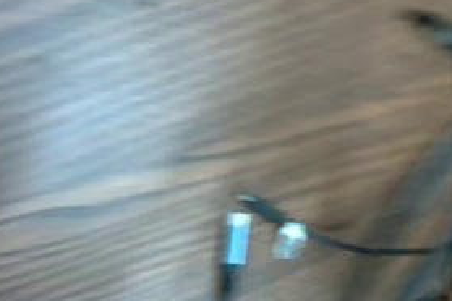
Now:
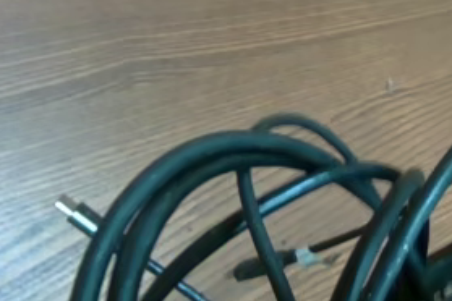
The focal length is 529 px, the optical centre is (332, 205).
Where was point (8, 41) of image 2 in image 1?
out of view
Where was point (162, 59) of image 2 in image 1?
out of view
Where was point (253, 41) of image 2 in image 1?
out of view
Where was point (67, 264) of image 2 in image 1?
out of view
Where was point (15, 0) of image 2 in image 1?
out of view
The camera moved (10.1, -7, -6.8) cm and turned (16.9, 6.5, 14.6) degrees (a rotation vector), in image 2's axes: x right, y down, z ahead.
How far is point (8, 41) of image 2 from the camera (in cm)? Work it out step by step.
Same point in image 1: out of view, so can't triangulate
Depth by eye ~ 39.6 cm
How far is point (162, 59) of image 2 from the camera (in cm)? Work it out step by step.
Same point in image 1: out of view, so can't triangulate
Depth by eye ~ 46.8 cm
